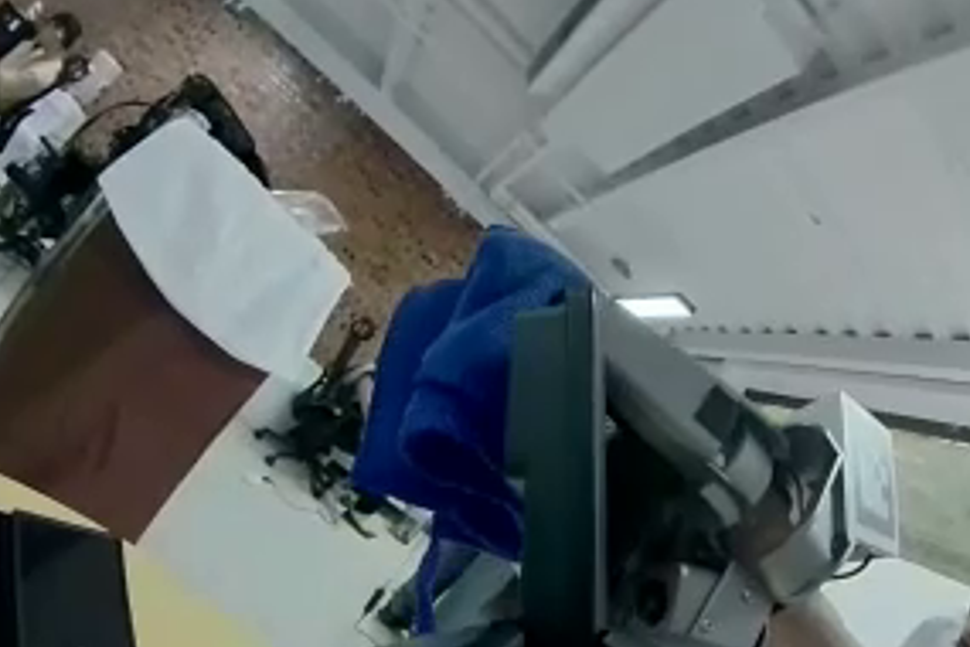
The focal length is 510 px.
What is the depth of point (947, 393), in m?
2.383
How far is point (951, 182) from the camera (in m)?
1.712
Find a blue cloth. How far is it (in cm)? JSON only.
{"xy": [433, 434], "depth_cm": 13.3}
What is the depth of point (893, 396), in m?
2.775
